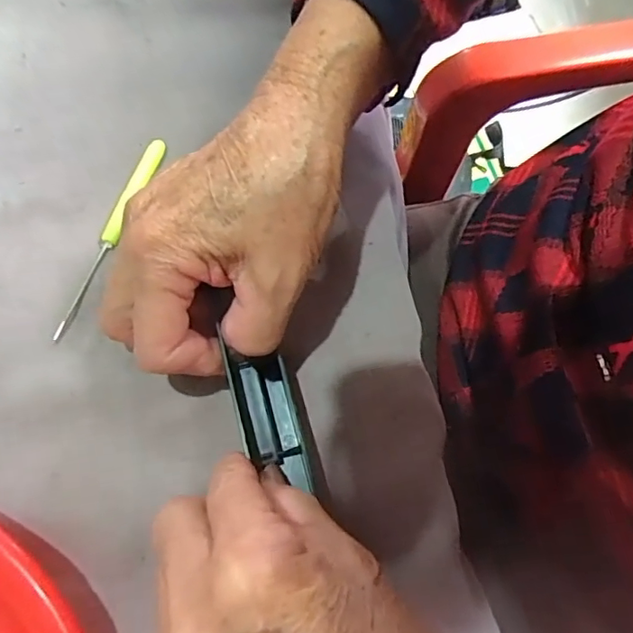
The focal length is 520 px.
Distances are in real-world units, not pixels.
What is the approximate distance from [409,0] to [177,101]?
6.25 inches

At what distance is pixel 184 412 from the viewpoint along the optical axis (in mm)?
238

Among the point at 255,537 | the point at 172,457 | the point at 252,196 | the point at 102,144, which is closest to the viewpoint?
the point at 255,537

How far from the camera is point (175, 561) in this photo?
158 mm

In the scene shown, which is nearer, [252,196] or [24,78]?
[252,196]

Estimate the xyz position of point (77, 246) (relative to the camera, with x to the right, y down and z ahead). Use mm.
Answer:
(-123, -36, 268)

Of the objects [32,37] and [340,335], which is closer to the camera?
[340,335]

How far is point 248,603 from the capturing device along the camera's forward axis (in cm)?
13.5

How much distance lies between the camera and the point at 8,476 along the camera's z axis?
0.22 metres

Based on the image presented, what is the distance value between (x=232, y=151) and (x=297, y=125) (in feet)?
0.08

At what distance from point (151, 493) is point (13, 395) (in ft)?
0.25

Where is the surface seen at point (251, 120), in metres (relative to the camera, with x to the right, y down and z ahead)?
(-0.024, -0.071, 0.189)

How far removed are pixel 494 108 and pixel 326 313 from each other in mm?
225

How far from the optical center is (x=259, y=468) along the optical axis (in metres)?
0.22

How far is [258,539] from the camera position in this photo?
0.486 ft

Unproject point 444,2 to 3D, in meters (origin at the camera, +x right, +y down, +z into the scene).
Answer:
(0.054, -0.132, 0.220)

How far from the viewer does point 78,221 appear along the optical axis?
0.891 ft

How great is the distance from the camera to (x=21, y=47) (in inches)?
12.25

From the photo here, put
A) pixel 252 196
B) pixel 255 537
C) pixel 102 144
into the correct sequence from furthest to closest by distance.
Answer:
pixel 102 144, pixel 252 196, pixel 255 537

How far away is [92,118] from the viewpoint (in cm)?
29.8

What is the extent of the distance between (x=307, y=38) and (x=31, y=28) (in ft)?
0.71

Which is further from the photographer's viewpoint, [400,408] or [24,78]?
[24,78]

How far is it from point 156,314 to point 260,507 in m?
0.08
